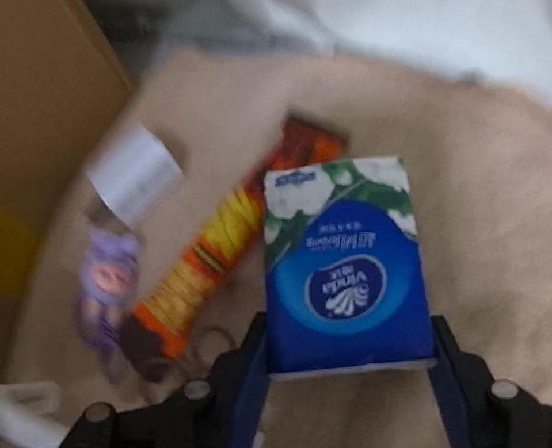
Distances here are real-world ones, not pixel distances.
the spot at (x=503, y=296) → the spot at (x=421, y=245) length:
0.041 meters.
camera depth of the spot at (x=393, y=49):
0.191 meters.
distance camera to the spot at (x=405, y=339):
0.095 meters.
the spot at (x=244, y=326) distance from the spot at (x=393, y=49):
0.178 meters.
the spot at (x=88, y=261)-to-spot at (x=48, y=251) depth gap:
0.041 meters.
the spot at (x=48, y=251) → the spot at (x=88, y=261) length:
0.073 meters.
